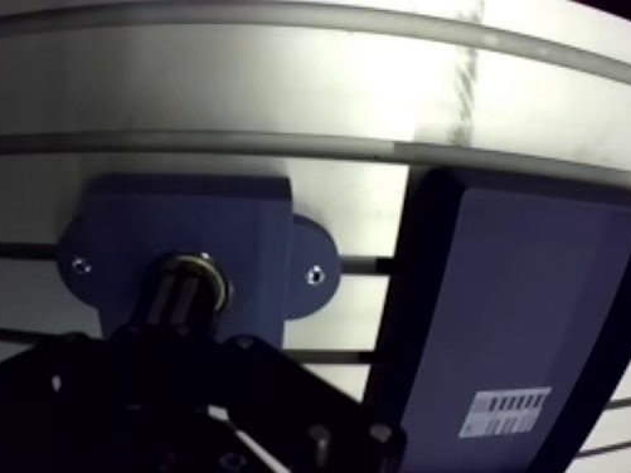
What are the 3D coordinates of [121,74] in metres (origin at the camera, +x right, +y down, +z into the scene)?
(-0.071, -0.061, 0.161)

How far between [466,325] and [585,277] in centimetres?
6.7

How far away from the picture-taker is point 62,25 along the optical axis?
0.508 ft

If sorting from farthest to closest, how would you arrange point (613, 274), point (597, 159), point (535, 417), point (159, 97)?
point (535, 417), point (613, 274), point (597, 159), point (159, 97)

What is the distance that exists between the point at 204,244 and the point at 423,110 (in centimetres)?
9.6

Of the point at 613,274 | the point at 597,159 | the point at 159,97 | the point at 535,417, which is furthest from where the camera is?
the point at 535,417

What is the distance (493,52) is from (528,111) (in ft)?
0.096

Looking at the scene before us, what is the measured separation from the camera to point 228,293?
0.573ft

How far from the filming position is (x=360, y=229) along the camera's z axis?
7.74 inches

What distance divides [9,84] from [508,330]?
9.76 inches

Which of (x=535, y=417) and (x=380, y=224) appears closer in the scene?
(x=380, y=224)

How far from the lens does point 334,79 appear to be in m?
0.170

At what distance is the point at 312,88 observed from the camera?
17.1 cm

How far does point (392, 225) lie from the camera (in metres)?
0.197

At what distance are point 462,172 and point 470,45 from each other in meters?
0.050

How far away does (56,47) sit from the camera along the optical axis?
0.503 feet

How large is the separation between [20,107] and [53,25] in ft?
0.116

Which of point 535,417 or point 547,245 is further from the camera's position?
point 535,417

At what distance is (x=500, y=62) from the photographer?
0.563 ft

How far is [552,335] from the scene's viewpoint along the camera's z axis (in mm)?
225

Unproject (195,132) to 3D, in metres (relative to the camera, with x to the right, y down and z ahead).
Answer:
(-0.045, -0.040, 0.179)

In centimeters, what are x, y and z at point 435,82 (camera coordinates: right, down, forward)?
(4.6, -5.8, 17.4)

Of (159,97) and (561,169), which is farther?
(561,169)
